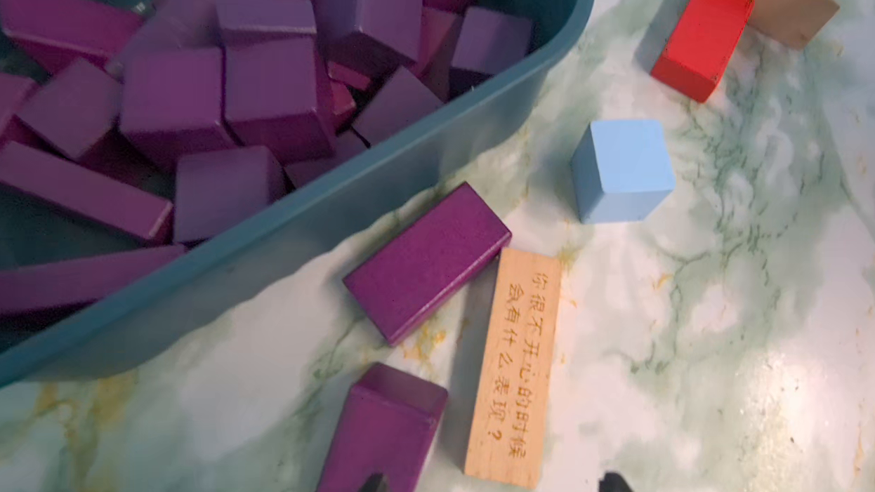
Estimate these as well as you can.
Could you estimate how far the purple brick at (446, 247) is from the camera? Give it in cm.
18.2 cm.
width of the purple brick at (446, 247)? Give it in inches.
1.2 in.
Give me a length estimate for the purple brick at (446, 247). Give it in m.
0.060 m.
